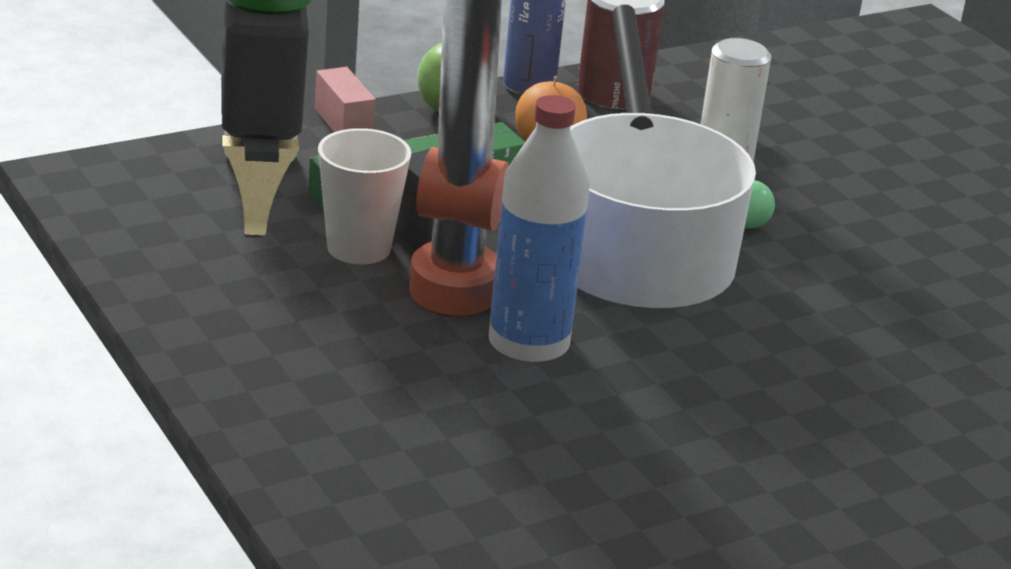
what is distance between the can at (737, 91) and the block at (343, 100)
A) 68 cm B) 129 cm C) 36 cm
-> C) 36 cm
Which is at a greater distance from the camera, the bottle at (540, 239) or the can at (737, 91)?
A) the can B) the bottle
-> A) the can
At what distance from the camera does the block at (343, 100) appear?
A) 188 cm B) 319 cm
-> A) 188 cm
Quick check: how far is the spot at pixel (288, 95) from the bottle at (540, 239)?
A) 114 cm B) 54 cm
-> B) 54 cm
